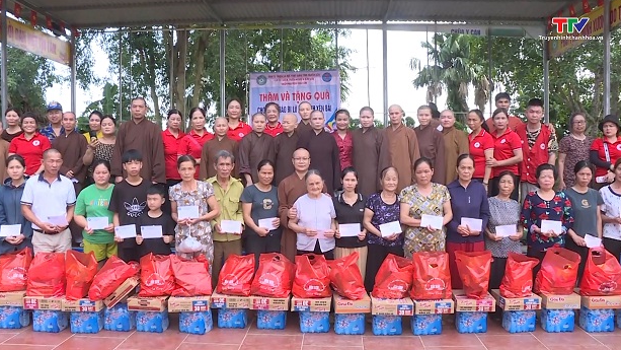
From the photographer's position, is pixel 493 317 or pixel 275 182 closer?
pixel 493 317

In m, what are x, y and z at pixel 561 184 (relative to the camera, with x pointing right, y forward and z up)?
(2.73, 5.50, -0.10)

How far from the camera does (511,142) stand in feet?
17.2

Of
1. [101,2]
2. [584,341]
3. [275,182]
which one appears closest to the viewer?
[584,341]

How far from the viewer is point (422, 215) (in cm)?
419

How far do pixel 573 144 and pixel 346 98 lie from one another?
4619 mm

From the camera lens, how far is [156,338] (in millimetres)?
3939

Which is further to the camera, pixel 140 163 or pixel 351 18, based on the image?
pixel 351 18

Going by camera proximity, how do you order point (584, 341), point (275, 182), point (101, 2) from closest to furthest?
1. point (584, 341)
2. point (275, 182)
3. point (101, 2)

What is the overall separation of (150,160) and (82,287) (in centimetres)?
162

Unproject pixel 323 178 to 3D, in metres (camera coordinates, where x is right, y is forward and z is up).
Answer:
(0.13, 5.03, -0.03)

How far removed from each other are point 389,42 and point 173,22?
149 inches

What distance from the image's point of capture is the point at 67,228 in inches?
183

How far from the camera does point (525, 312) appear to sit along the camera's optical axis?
404cm

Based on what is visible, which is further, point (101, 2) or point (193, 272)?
point (101, 2)

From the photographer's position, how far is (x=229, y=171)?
4.57 meters

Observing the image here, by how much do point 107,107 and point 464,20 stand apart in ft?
22.6

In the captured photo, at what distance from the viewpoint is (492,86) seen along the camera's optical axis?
985cm

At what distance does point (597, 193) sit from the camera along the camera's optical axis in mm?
4516

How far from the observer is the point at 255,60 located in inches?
376

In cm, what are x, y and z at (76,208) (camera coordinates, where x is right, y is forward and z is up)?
(-207, 449, -30)

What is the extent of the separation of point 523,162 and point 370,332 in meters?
2.64

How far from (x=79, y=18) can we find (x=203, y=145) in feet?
15.4
